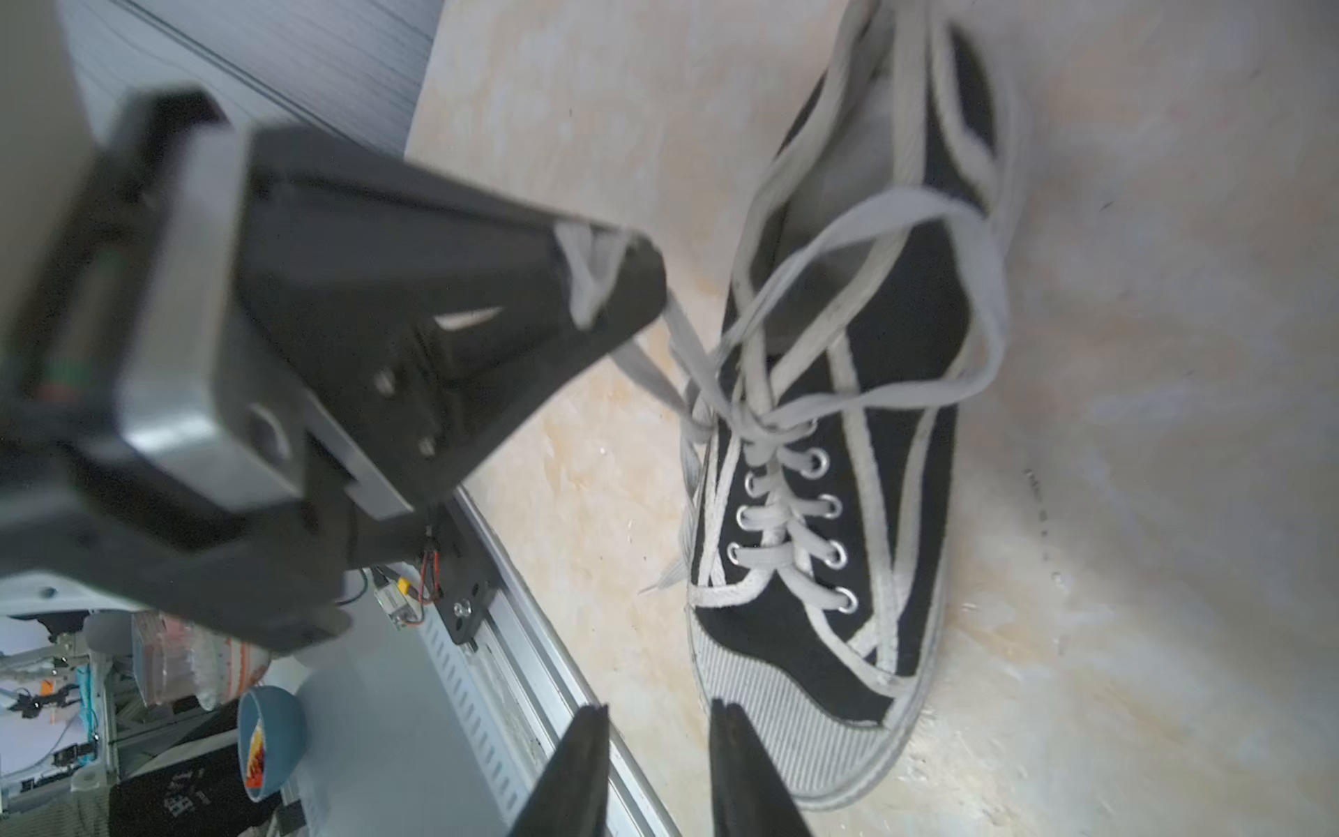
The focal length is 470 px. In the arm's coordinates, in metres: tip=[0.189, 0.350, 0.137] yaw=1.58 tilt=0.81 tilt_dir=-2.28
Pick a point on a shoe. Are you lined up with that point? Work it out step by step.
Shoe: pixel (862, 335)
Where the gripper would land if lowered straight down: (788, 629)
Gap right in the image ≈ 0.025 m
Gap up in the image ≈ 0.079 m
Image right, in the arm's axes = (cos(yaw), sin(yaw)) = (cos(1.58), sin(1.58)) = (-0.009, 1.000)
Image up, in the arm's axes = (-sin(yaw), cos(yaw)) = (-1.000, -0.009)
Move = gap right · image right + gap up · image up = 0.025 · (-0.009, 1.000) + 0.079 · (-1.000, -0.009) = (-0.079, 0.024) m
New position = tip + move = (0.189, 0.350) + (-0.079, 0.024) = (0.110, 0.374) m
Distance to move = √((-0.079)² + 0.024²) = 0.083 m
Lined up (within 0.02 m)? 0.083 ≥ 0.02, so no
